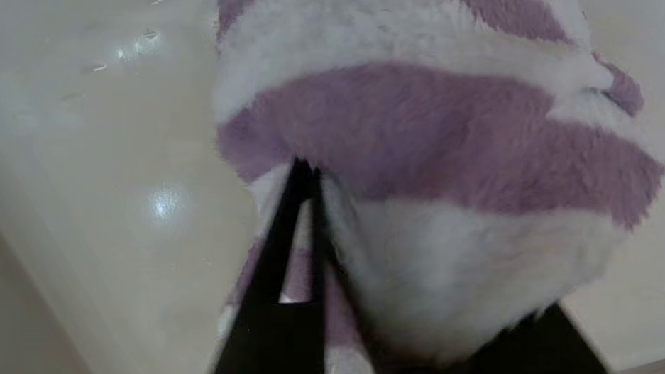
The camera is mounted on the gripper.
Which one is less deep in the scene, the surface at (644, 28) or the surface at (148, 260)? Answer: the surface at (644, 28)
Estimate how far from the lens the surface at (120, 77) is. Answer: approximately 189mm
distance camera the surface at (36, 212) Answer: approximately 214mm
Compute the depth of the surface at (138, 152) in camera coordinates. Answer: approximately 201mm
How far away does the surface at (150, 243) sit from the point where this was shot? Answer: approximately 217mm
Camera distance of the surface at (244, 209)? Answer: approximately 210mm
